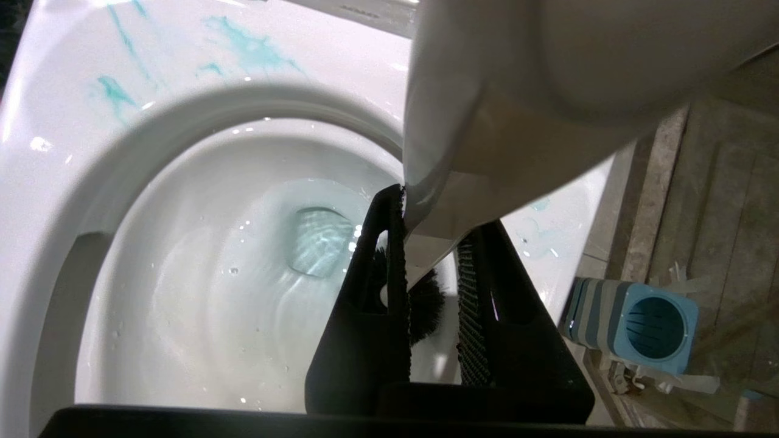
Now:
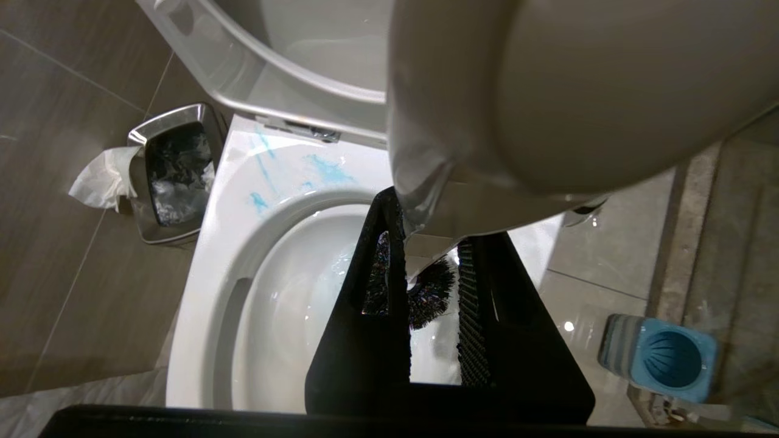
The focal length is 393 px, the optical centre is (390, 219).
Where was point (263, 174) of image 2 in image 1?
[123, 43]
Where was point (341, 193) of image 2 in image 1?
[275, 92]
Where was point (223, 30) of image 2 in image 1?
out of view
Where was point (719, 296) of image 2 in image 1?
[678, 257]
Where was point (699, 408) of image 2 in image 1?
[674, 378]
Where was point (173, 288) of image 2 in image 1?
out of view
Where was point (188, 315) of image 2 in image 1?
out of view
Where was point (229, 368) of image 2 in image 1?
[70, 386]
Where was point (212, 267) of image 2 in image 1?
[19, 212]
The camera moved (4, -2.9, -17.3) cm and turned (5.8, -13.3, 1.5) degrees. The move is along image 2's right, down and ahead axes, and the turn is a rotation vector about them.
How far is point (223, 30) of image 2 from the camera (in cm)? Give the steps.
Match in image 1: out of view, so can't triangulate
Estimated depth ≈ 32.6 cm
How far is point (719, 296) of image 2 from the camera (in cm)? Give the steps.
Match in image 1: (678, 257)
Lens distortion: small
With the camera's turn undone = (678, 257) rotated by (-5.8, 13.3, -1.5) degrees = (860, 301)
Disparity in x = 860 − 719 = 141 px
Pixels from centre = 860 − 390 = 470 px
Depth = (focal length × move right − pixels from centre × move ahead) ÷ disparity = (393 × 4 − 470 × (-17.3)) ÷ 141 = (1572 − (-8131)) ÷ 141 = 9703 ÷ 141 = 68.8 cm
